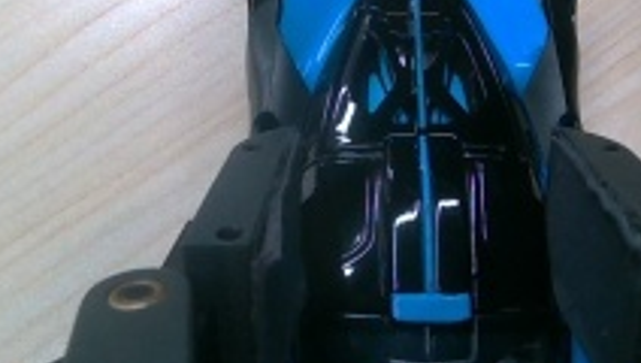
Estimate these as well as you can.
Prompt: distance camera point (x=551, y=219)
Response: about 9.3cm

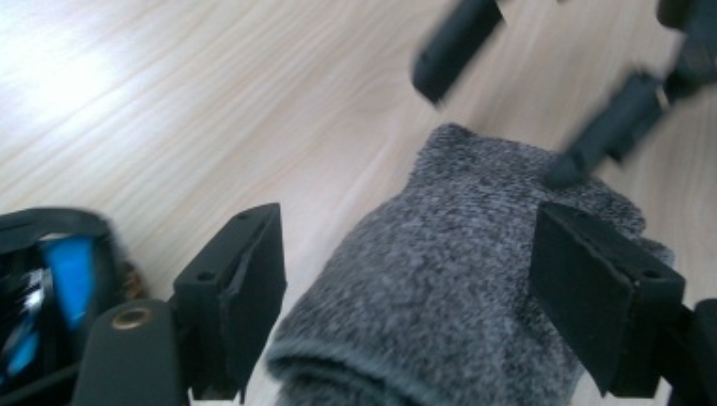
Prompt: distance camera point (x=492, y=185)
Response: about 15.0cm

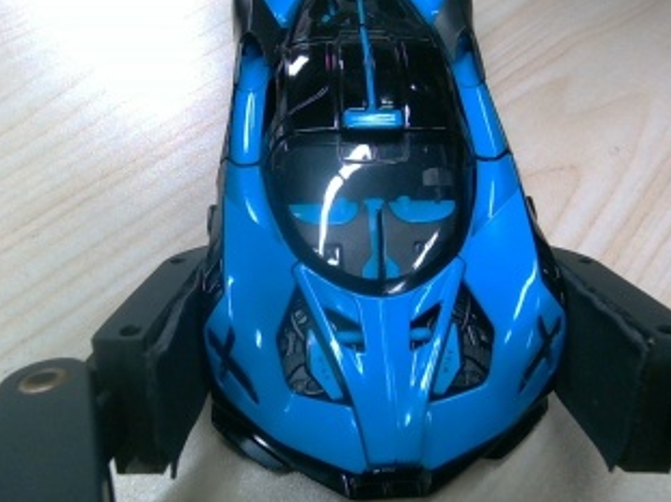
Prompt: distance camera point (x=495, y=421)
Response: about 7.4cm

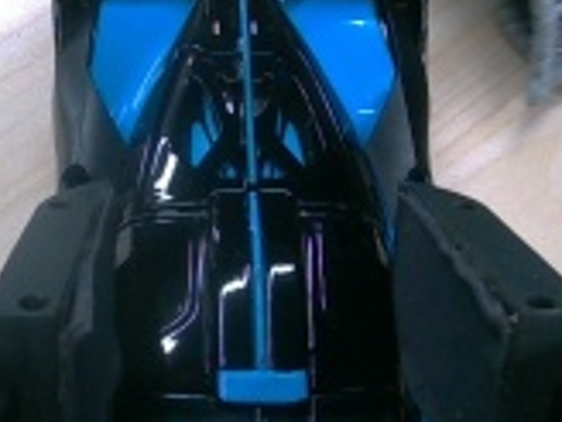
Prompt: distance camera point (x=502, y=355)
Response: about 7.1cm

